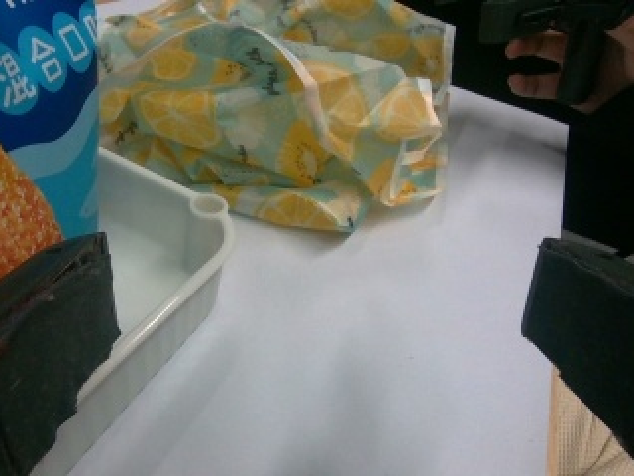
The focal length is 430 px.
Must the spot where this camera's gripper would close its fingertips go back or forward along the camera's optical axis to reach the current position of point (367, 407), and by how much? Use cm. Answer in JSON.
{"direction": "forward", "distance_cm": 5.5}

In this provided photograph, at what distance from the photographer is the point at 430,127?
226mm

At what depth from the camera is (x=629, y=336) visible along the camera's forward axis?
74 mm

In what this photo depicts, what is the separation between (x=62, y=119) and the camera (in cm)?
11.5

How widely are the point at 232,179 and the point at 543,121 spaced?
1.167 ft

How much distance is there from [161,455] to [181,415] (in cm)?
1.5

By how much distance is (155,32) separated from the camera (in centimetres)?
21.7

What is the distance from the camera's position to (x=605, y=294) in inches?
3.06

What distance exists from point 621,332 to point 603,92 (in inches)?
13.41

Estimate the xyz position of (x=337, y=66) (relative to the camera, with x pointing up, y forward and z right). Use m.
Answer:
(0.079, 0.199, 0.009)

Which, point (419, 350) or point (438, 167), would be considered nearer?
point (419, 350)

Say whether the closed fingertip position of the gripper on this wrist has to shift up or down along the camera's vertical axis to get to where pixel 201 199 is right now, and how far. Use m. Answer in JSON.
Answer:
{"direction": "up", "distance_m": 0.024}

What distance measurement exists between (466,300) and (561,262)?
14.7 cm

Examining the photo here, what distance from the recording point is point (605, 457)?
177mm

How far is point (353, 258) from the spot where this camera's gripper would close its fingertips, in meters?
0.120

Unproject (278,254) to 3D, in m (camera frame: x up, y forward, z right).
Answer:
(-0.009, 0.222, -0.020)

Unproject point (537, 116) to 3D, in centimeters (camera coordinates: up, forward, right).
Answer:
(12.4, 45.7, 22.4)

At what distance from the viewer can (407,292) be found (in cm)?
22.2

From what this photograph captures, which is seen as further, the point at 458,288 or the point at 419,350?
the point at 458,288

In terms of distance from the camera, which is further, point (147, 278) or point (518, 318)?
point (518, 318)

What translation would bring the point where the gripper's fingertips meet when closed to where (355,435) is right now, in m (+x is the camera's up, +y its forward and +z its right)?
(-0.065, 0.045, 0.014)

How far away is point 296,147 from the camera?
0.740 ft

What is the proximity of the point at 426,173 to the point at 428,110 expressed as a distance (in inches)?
2.97

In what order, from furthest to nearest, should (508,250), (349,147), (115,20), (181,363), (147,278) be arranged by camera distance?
1. (115,20)
2. (508,250)
3. (349,147)
4. (147,278)
5. (181,363)

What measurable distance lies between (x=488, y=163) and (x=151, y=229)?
10.56 inches

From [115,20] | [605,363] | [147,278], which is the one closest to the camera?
[605,363]

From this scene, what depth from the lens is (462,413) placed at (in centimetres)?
17.7
